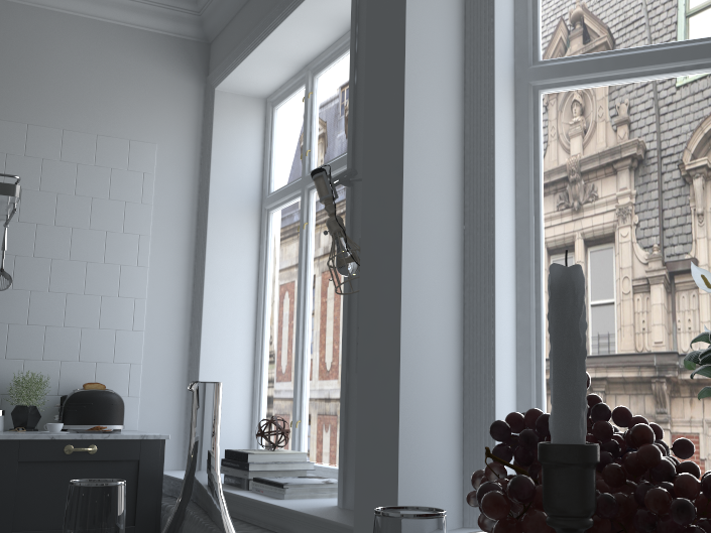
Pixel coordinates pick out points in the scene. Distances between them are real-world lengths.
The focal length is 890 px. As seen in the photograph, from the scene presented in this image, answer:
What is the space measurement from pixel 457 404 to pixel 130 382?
98.3 inches

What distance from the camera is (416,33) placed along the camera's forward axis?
2502mm

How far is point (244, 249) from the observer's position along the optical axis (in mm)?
4873

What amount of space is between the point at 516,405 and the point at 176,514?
1.89m

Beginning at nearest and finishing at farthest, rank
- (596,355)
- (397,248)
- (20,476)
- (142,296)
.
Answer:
(397,248) → (596,355) → (20,476) → (142,296)

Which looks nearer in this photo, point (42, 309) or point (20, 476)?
point (20, 476)

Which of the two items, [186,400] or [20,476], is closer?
[20,476]

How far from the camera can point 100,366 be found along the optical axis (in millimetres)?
4550

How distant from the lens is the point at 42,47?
4628 mm

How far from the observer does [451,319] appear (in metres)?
2.56

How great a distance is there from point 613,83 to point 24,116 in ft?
9.93

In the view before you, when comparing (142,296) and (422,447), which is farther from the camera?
(142,296)

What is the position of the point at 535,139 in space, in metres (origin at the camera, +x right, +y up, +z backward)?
(0.59, 0.42, -2.89)

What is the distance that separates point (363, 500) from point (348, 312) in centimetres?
89

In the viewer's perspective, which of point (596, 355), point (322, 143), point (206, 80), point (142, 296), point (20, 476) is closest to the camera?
point (596, 355)

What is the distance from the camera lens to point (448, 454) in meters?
2.50

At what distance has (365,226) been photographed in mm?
2431

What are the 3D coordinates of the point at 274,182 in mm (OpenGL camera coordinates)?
(-440, 459, -4916)

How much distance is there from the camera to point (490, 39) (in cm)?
275

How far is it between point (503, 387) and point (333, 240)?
0.67 metres

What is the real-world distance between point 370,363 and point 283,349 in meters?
2.25

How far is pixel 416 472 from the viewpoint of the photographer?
2342 millimetres

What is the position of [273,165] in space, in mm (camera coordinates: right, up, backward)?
(-447, 555, -4937)
